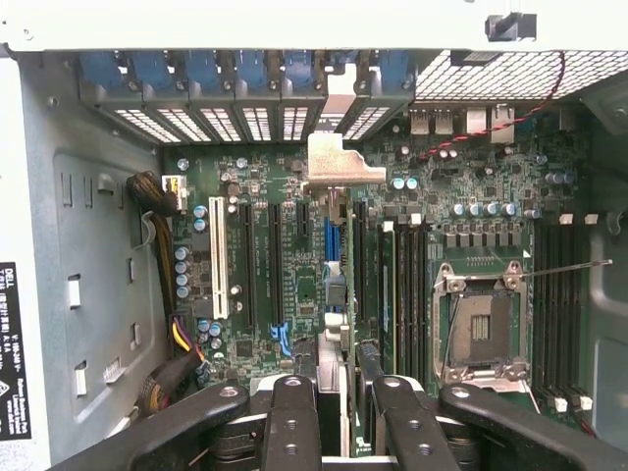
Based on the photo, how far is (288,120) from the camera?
21.4 centimetres

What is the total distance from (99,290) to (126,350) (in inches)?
1.84

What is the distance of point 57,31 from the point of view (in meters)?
0.125

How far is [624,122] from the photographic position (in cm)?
23.5

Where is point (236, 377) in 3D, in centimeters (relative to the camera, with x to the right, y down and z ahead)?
(-5.7, 10.2, 28.8)

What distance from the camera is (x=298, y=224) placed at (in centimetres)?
28.0

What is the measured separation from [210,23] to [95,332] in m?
0.143

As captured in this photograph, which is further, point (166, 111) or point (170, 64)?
point (166, 111)

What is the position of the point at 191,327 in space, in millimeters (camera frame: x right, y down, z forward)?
(-87, 62, 277)

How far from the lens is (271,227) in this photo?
273 mm

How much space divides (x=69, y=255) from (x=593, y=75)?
0.281 metres

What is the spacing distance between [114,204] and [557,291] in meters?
0.320

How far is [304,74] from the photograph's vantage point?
6.51 inches

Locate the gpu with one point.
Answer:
(339, 295)

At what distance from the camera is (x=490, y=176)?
0.293 m

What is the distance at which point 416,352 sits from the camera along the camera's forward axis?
0.966 feet

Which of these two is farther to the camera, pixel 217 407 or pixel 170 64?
pixel 170 64

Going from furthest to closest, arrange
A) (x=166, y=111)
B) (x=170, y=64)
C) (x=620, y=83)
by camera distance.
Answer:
1. (x=620, y=83)
2. (x=166, y=111)
3. (x=170, y=64)
